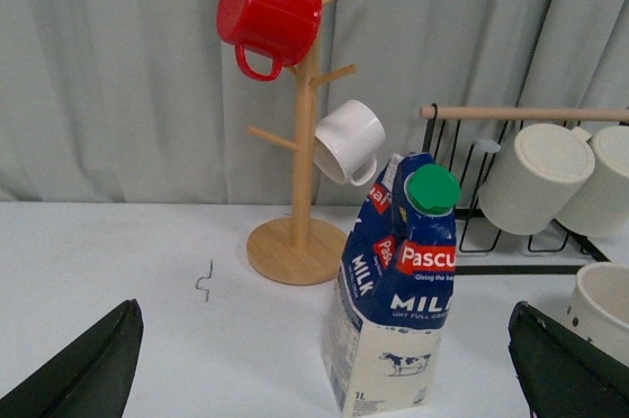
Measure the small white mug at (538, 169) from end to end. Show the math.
Actual size ≈ 12.4 cm
Edge pixels: (493, 222), (575, 128)
Size in the image = √((575 - 493)² + (222 - 128)²) = 125 px
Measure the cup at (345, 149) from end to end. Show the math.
Actual size ≈ 9.1 cm
Edge pixels: (336, 181), (359, 103)
Size in the image = √((359 - 336)² + (181 - 103)²) = 81 px
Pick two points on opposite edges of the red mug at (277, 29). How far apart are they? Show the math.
Actual size ≈ 8.8 cm
Edge pixels: (218, 9), (313, 41)
Size in the image = √((313 - 218)² + (41 - 9)²) = 100 px
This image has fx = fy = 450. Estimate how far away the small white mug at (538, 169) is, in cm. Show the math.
Depth = focal length · actual size / size in the image = 450 · 12.4 / 125 = 44.6 cm
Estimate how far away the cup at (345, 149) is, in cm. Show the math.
Depth = focal length · actual size / size in the image = 450 · 9.1 / 81 = 50.6 cm
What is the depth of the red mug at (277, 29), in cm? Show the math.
Depth = focal length · actual size / size in the image = 450 · 8.8 / 100 = 39.6 cm
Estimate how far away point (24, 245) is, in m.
0.561
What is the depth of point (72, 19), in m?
0.491
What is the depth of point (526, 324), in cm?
9.4
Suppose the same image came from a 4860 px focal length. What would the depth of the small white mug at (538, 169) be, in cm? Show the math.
Depth = focal length · actual size / size in the image = 4860 · 12.4 / 125 = 482.1 cm
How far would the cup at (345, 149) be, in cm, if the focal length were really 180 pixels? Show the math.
Depth = focal length · actual size / size in the image = 180 · 9.1 / 81 = 20.2 cm
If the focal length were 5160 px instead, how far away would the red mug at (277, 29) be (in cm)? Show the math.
Depth = focal length · actual size / size in the image = 5160 · 8.8 / 100 = 454.1 cm
